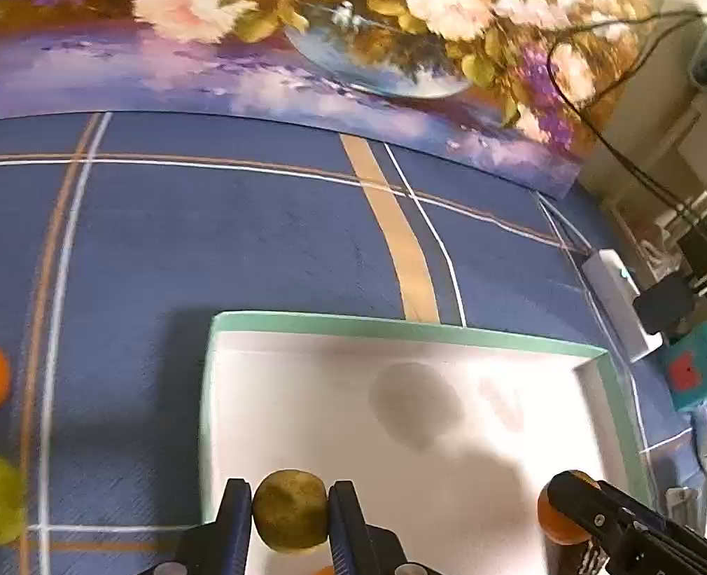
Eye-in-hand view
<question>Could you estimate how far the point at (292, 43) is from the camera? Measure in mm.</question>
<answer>296</answer>
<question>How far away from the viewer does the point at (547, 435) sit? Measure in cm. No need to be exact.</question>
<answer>26</answer>
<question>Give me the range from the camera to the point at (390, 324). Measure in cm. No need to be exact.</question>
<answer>22</answer>
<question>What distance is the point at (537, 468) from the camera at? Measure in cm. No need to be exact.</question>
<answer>24</answer>
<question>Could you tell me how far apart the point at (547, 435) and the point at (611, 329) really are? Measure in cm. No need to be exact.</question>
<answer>19</answer>
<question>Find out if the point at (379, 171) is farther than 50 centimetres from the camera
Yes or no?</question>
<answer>No</answer>
